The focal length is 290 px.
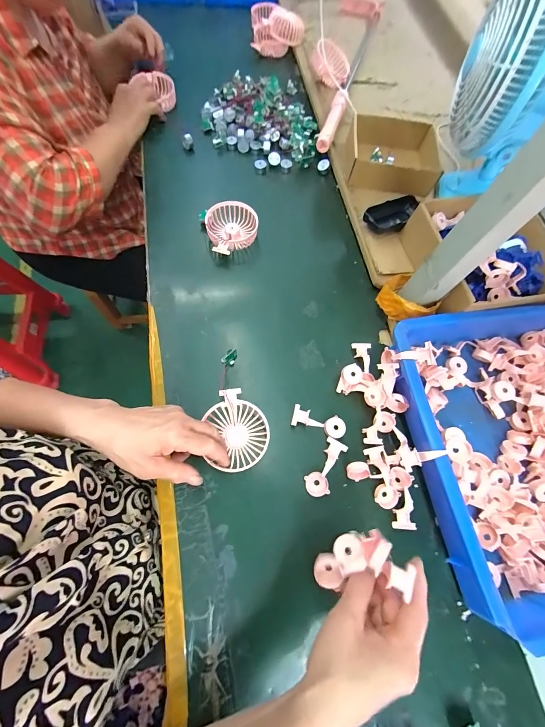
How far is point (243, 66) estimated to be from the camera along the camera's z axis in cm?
72.2

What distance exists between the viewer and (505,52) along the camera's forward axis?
1.132ft

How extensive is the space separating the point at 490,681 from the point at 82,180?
892 millimetres

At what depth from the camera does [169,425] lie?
1.040ft

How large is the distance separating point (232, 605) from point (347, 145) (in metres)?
0.79

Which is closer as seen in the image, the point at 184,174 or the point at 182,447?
the point at 182,447

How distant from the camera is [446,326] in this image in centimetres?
42.4

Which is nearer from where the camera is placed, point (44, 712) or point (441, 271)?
point (44, 712)

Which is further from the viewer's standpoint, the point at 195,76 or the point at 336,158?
the point at 195,76

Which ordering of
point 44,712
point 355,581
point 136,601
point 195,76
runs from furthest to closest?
point 195,76 → point 136,601 → point 355,581 → point 44,712

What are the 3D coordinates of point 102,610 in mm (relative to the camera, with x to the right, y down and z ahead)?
(-154, 223, 266)

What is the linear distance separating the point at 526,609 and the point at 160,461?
1.443 ft

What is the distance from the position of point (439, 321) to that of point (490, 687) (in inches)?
16.75

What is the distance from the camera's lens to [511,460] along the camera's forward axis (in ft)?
1.31

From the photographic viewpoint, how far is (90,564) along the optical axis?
25.0 centimetres

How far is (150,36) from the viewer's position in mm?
598

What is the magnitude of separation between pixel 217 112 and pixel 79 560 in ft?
2.57

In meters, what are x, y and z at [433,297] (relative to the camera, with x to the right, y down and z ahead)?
(0.234, -0.096, 0.427)

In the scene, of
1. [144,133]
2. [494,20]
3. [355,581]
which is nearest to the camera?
[355,581]

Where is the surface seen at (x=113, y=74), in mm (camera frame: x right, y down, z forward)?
(-372, -678, 689)

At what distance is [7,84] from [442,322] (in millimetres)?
725

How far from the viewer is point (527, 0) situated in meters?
0.32

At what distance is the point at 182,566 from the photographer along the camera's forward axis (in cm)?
35.1
